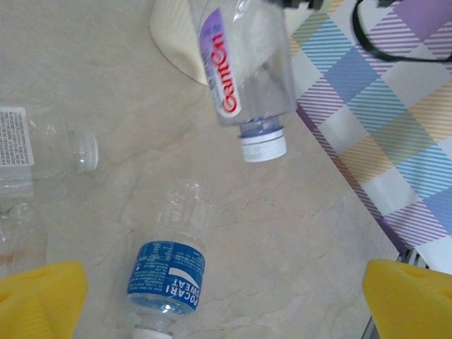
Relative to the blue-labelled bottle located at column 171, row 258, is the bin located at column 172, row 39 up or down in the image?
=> up
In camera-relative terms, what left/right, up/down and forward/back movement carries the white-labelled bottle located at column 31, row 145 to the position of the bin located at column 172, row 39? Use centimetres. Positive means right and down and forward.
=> [+8, -19, +22]
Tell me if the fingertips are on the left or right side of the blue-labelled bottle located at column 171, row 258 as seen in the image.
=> right
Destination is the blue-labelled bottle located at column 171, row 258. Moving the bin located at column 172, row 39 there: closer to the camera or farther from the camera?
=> closer
